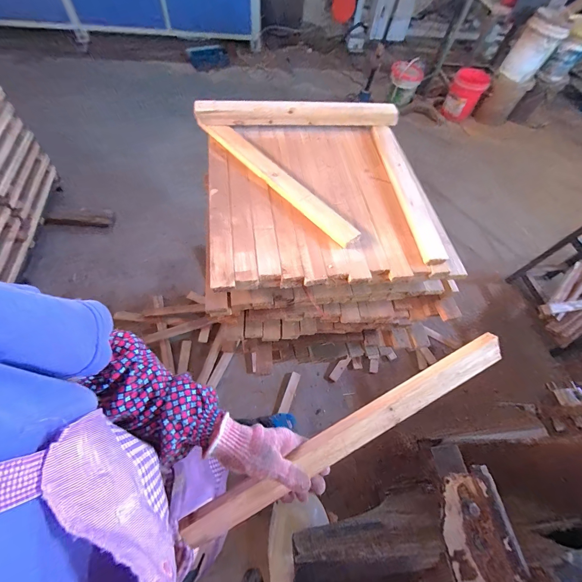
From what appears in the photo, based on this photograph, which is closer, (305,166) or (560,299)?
(305,166)

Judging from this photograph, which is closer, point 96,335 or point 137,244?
point 96,335

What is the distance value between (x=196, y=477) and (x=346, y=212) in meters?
0.596

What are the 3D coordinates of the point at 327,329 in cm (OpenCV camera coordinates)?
(9.4, 9.9, 69.4)

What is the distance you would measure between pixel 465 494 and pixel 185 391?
504mm

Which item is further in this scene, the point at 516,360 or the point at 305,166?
the point at 516,360

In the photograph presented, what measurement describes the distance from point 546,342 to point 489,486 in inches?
64.13

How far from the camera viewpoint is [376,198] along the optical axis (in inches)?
24.04

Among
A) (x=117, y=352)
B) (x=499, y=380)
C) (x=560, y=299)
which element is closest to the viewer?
(x=117, y=352)

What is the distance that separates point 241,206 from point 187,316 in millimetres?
1051

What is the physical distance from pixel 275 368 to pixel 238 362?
0.629 feet

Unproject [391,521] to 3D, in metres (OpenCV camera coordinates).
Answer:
(0.279, 0.639, 0.755)

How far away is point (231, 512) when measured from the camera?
1.168 feet

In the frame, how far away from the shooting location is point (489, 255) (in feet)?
6.683

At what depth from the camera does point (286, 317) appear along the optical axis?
627 millimetres

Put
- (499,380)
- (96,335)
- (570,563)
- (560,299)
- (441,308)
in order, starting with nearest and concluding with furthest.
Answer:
(96,335)
(570,563)
(441,308)
(560,299)
(499,380)

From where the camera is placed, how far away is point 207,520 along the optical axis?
1.153 feet

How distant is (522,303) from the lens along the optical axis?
5.640ft

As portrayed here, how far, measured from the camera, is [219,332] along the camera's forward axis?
4.637ft

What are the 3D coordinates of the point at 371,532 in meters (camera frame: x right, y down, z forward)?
(0.202, 0.609, 0.685)

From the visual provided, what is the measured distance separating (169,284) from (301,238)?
1.332 metres

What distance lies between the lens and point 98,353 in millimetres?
257

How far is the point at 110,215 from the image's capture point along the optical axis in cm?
180.3
